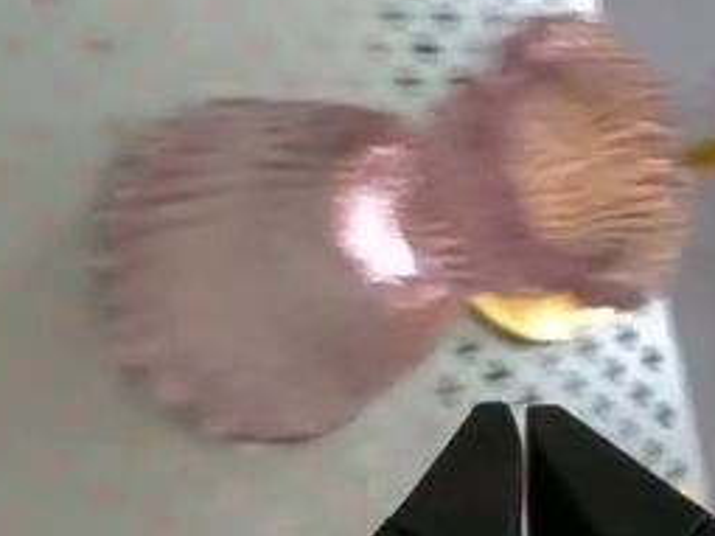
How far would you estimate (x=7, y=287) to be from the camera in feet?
0.534

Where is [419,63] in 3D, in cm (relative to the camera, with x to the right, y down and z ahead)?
(1.5, -4.9, 22.3)

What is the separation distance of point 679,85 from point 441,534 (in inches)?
76.94

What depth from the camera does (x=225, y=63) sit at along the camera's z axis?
19.4 centimetres

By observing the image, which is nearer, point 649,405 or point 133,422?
point 133,422

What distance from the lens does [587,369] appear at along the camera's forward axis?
0.772 ft

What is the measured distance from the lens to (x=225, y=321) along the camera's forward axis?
182 millimetres

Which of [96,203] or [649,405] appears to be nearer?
[96,203]

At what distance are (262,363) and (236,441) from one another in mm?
16

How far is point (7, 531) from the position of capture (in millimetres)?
155

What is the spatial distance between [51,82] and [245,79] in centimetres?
3.9

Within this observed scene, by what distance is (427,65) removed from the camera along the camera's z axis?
0.734ft

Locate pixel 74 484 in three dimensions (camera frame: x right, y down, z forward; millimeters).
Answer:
(-48, 37, 162)

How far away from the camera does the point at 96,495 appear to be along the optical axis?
0.537 feet

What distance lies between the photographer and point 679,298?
1.799m

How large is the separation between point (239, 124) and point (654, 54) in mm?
1803

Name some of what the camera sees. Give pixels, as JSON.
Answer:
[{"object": "pinkish holder", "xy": [374, 245]}]
